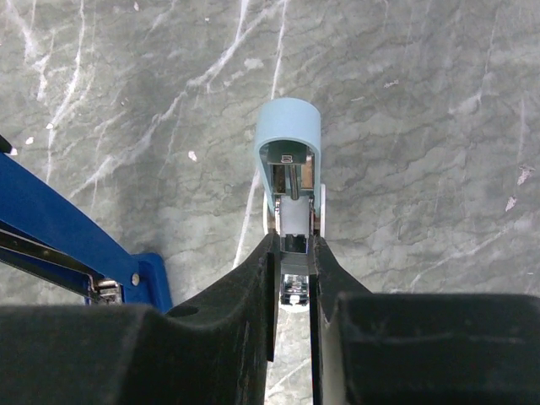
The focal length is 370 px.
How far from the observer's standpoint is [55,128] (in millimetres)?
197

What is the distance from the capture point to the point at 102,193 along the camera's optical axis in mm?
199

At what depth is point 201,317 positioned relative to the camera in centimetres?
7.2

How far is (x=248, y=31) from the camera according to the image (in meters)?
0.18

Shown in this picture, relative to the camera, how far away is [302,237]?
16.7 centimetres

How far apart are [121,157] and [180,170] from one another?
0.100ft

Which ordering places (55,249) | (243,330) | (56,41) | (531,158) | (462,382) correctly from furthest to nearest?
(56,41)
(531,158)
(55,249)
(243,330)
(462,382)

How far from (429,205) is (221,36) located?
0.430 ft

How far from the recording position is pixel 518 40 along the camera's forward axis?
0.522 ft

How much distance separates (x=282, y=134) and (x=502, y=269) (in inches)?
5.61

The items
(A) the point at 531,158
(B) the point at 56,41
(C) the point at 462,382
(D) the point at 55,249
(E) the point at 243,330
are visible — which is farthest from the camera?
(B) the point at 56,41

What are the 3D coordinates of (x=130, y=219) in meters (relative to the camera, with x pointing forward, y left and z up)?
(0.199, 0.072, -0.009)

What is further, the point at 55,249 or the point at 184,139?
the point at 184,139

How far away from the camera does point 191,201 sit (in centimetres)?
19.3

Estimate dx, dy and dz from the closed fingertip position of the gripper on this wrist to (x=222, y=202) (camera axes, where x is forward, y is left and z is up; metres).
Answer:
(0.042, 0.035, 0.018)

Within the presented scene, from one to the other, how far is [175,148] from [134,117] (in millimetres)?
26

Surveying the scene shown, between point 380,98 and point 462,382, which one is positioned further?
point 380,98

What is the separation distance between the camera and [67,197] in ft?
0.66

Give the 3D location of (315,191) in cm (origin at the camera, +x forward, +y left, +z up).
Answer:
(15.0, -1.9, 0.5)

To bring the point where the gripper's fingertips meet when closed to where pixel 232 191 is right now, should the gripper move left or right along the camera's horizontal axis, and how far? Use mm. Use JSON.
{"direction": "left", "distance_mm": 29}

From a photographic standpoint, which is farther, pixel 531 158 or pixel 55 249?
pixel 531 158

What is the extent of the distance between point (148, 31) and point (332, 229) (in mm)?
132

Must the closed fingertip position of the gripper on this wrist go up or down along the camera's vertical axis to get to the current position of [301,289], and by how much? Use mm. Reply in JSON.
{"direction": "down", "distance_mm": 22}

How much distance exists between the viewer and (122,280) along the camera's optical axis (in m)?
0.17

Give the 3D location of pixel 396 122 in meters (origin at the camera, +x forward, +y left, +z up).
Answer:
(0.173, -0.062, 0.039)

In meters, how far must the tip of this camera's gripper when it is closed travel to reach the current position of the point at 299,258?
0.02

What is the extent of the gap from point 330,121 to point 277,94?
0.03 metres
